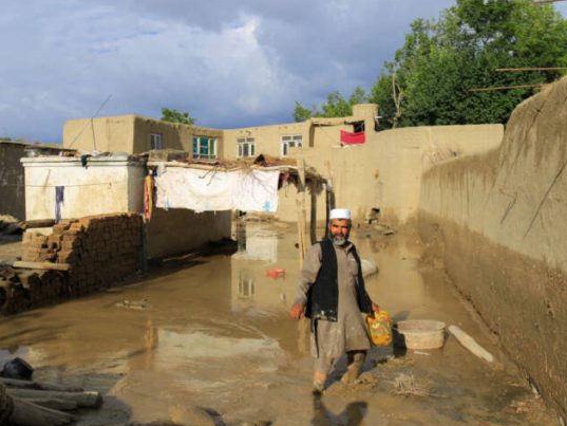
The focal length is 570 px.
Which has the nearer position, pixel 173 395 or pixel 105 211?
pixel 173 395

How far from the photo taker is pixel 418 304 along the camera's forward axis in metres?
9.98

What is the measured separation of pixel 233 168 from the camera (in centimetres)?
1179

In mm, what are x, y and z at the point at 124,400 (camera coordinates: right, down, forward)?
(-1472, 1726, 5136)

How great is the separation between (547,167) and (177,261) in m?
10.6

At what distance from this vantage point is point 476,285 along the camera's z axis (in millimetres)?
8979

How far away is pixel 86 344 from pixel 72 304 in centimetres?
245

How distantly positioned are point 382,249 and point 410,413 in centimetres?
1323

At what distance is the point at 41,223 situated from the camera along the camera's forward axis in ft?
37.0

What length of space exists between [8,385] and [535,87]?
6078 mm

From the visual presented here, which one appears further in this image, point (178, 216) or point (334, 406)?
point (178, 216)

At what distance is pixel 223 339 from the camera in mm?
7653

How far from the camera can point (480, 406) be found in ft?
17.4

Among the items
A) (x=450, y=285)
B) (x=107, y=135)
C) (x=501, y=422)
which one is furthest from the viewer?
(x=107, y=135)

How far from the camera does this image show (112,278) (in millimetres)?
11294

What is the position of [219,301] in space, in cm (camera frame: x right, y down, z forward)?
(-117, 161, 1019)

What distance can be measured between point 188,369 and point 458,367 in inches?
120

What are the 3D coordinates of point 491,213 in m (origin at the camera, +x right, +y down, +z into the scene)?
(2.90, 0.00, 8.10)

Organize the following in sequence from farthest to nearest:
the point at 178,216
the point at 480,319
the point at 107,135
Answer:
1. the point at 107,135
2. the point at 178,216
3. the point at 480,319

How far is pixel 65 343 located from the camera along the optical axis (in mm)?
7152

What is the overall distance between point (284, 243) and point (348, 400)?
593 inches

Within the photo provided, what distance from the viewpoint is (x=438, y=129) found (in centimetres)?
2241

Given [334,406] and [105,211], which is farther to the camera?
[105,211]
